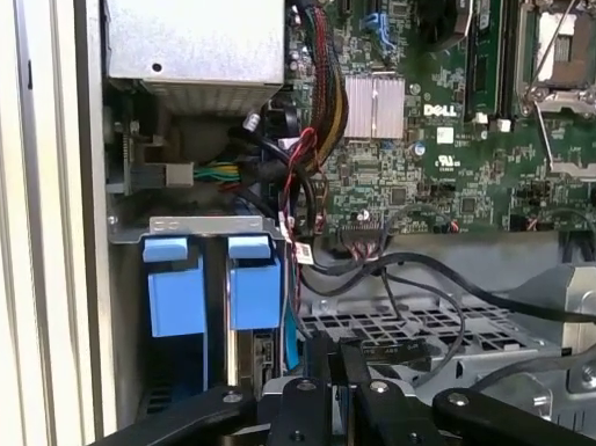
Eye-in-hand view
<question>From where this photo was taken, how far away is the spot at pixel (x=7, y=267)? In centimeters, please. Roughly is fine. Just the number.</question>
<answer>31</answer>
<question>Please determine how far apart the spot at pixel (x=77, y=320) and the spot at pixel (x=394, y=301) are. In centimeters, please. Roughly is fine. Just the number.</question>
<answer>23</answer>
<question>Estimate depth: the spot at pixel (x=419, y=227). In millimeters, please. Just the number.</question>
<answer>347</answer>
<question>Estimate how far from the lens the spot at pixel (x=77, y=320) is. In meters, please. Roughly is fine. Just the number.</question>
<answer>0.32</answer>
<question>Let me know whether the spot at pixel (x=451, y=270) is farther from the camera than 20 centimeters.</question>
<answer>yes</answer>
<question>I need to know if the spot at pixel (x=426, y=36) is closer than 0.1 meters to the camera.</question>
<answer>no</answer>
